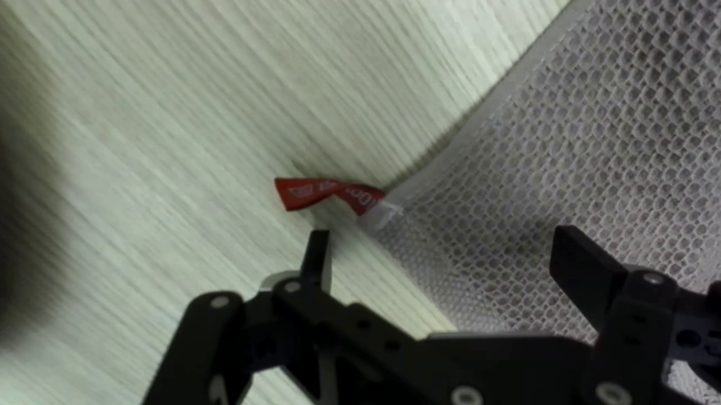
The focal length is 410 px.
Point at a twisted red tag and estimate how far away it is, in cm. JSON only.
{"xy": [299, 194], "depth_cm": 14.4}
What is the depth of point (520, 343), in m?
0.091
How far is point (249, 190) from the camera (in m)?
0.156
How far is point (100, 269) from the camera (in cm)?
16.1
